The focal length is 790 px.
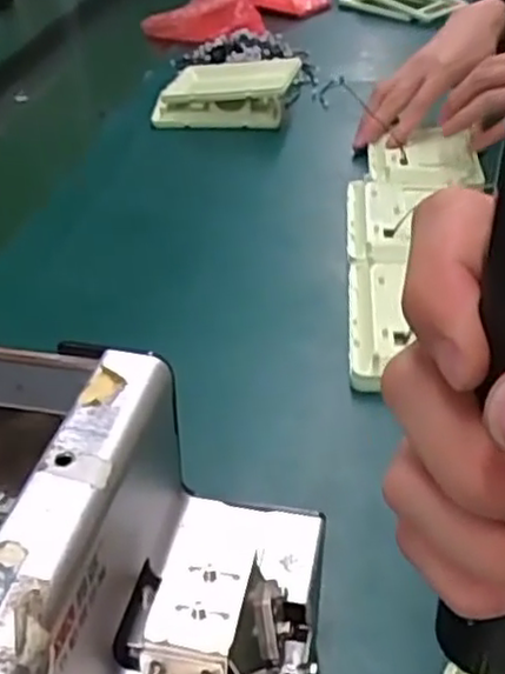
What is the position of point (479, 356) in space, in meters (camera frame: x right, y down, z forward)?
(0.050, 0.004, 0.175)

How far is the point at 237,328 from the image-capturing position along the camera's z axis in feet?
1.776

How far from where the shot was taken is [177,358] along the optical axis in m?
0.509

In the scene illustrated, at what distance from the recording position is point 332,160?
0.750m

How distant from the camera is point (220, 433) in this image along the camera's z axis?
1.471 feet

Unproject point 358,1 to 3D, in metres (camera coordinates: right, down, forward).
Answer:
(0.158, -0.501, 1.174)

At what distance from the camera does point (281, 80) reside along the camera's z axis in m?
0.850

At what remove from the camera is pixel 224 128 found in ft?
2.659

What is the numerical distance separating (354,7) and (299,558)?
42.16 inches

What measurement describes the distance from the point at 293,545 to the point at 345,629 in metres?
0.086

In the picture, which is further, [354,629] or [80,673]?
[354,629]

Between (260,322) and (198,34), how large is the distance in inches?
26.04

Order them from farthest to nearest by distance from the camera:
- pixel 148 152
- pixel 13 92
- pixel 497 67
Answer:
1. pixel 13 92
2. pixel 148 152
3. pixel 497 67

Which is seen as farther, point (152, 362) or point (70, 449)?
point (152, 362)

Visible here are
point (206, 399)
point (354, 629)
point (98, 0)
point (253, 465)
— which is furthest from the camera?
point (98, 0)

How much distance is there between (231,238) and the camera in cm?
63.8

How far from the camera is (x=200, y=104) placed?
81.2 cm

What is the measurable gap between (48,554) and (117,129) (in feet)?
2.270

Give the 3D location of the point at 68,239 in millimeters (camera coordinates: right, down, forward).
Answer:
(-145, -77, 633)

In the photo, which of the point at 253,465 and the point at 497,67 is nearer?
the point at 253,465

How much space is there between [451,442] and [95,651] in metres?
0.137

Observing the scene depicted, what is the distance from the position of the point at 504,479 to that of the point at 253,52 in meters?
0.809

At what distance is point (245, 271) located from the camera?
0.602m
